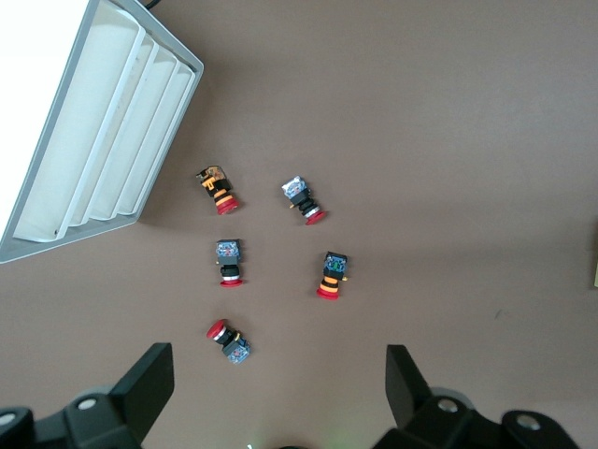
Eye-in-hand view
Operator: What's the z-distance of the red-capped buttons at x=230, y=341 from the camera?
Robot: Approximately 64.2 cm
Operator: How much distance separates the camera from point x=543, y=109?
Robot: Approximately 57.6 cm
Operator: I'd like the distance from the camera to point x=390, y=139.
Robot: Approximately 59.1 cm
